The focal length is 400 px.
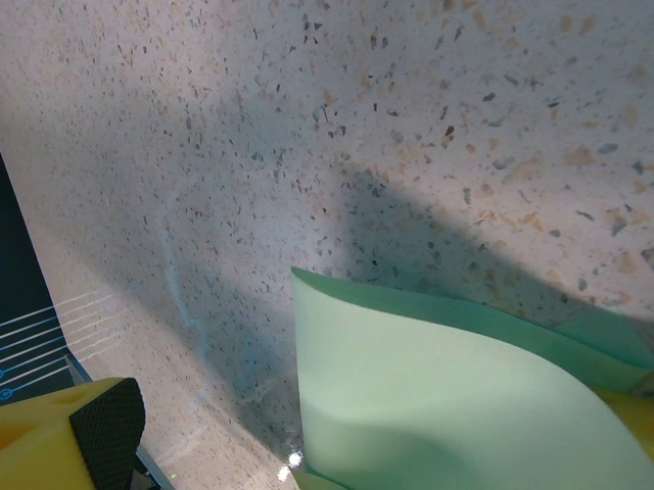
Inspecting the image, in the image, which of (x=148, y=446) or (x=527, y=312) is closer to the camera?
(x=527, y=312)

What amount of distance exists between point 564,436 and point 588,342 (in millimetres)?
19

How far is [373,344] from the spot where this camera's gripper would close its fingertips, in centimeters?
1.6

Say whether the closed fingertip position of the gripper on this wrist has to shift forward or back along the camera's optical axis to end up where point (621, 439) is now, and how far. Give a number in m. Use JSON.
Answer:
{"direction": "back", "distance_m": 0.029}

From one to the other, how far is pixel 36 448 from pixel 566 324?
0.323 feet

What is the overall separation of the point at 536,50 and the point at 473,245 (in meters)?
0.04

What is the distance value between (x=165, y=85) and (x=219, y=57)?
0.04 metres

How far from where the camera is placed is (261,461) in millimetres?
219

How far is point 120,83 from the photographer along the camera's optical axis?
0.19 m

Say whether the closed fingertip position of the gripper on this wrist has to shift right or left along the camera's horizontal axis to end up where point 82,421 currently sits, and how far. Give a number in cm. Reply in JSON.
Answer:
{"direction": "left", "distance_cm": 4.7}

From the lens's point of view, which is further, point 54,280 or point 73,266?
point 54,280

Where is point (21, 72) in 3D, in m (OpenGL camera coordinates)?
(-0.236, 0.136, -0.305)

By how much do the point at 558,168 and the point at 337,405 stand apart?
8.5cm

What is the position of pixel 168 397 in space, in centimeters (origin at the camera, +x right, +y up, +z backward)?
(-12.4, -11.4, -30.6)

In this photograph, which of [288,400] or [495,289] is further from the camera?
[288,400]

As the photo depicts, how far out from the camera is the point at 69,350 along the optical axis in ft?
2.11

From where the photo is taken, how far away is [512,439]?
87 millimetres

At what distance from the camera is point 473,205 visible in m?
0.09

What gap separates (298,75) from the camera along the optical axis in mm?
112

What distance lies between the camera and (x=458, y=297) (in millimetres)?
99

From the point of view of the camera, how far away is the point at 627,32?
62mm

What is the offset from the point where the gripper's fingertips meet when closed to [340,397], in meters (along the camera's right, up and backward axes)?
(0.002, -0.008, -0.021)

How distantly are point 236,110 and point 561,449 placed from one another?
0.13m

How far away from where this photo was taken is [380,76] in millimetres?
94

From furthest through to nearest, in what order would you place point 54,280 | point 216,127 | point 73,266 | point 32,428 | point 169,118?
point 54,280 → point 73,266 → point 169,118 → point 216,127 → point 32,428

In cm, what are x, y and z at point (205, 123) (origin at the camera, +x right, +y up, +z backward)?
(-4.6, 4.8, -15.1)

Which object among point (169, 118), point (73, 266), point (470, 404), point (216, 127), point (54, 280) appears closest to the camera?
point (470, 404)
